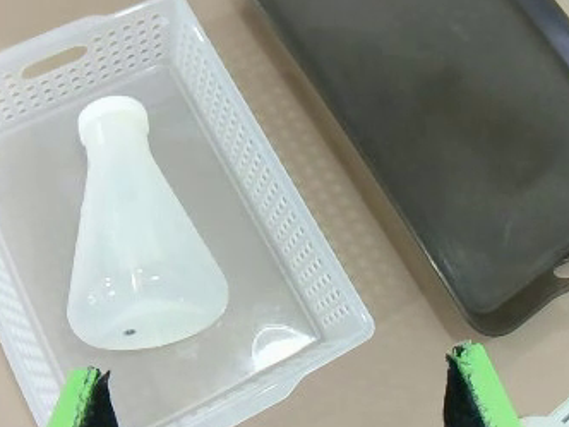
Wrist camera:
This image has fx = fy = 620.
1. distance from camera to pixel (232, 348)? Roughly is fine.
44 cm
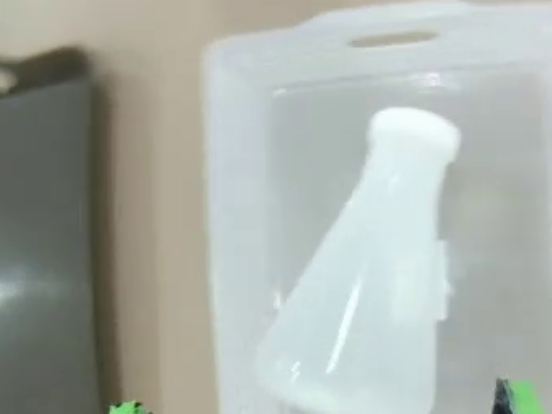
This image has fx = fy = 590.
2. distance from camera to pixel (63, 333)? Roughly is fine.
45 cm
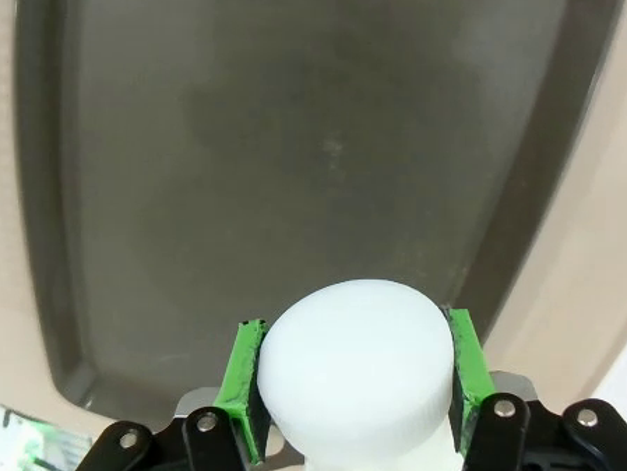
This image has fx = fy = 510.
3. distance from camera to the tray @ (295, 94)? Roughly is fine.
25 cm
